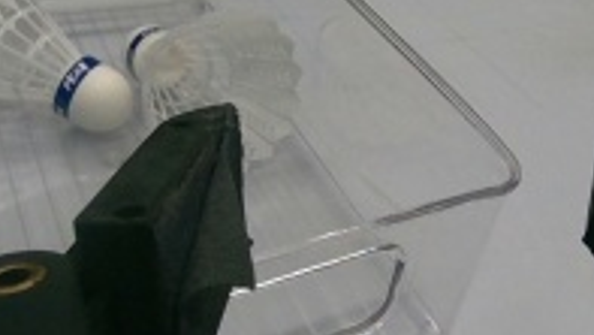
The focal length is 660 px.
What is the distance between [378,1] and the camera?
0.404m

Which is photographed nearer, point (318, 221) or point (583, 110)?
point (318, 221)

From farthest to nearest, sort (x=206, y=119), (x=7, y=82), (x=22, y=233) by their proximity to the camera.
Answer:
(x=7, y=82) > (x=22, y=233) > (x=206, y=119)

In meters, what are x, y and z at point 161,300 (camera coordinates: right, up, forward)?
(-0.016, -0.016, 0.080)

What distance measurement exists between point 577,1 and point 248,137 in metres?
0.294

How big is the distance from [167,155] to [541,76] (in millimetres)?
308

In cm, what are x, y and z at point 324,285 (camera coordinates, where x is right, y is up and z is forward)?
(0.7, -2.8, 15.3)

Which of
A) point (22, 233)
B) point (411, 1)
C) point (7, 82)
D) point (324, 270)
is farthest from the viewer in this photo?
point (411, 1)

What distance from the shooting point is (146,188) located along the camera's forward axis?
8.5cm

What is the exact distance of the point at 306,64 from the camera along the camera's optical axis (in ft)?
0.902

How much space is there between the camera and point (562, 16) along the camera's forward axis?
1.378 ft

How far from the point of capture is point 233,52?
10.80 inches

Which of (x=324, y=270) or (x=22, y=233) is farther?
(x=22, y=233)

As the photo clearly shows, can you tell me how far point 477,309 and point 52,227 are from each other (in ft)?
0.494

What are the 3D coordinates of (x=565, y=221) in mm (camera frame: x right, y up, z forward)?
(114, -23, 265)

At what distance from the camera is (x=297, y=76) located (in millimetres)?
262

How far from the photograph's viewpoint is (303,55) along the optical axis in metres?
0.275

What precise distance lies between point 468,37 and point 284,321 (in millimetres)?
272

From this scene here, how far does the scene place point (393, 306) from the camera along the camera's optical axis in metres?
0.172

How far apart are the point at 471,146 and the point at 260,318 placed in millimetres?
75

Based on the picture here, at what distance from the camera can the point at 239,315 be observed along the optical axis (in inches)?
5.88
